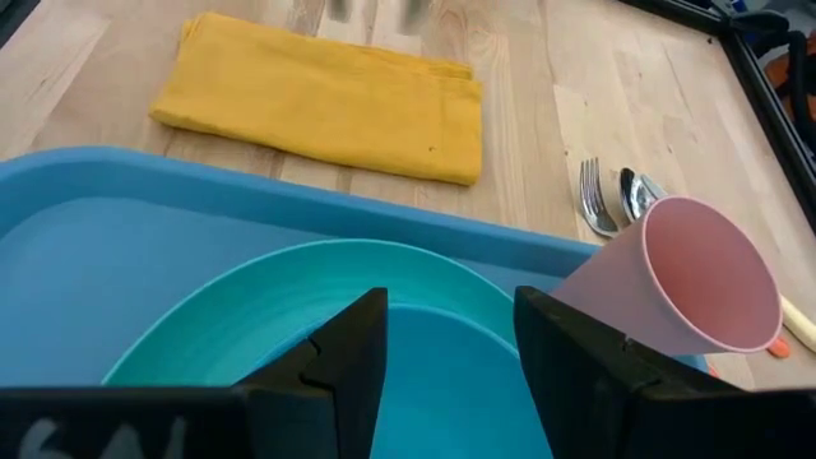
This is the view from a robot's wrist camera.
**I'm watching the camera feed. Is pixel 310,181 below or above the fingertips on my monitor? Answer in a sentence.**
In the shot, pixel 310,181 is above the fingertips.

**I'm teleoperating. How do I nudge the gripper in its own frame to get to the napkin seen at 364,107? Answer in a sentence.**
Shift 47 mm left, 33 mm up and 238 mm forward.

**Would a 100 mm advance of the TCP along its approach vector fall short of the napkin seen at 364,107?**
Yes

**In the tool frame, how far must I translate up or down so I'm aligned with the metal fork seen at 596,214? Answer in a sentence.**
The gripper should go 54 mm down.

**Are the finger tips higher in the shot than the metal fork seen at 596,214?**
No.

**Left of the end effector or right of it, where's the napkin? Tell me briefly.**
Easy: left.

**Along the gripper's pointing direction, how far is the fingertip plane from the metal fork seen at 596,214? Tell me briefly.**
235 mm from the fingertips.

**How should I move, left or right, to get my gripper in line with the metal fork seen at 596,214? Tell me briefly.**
Confirmed: right.

